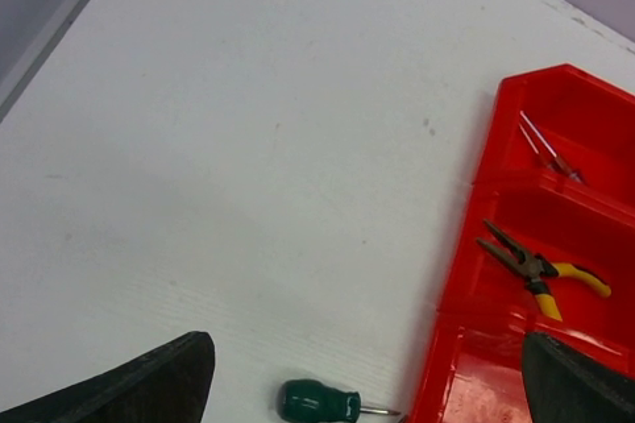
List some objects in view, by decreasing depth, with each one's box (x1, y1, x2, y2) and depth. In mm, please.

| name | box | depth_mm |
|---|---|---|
| thin metal tool | [520, 111, 586, 184] | 499 |
| yellow and black pliers | [477, 220, 611, 320] | 426 |

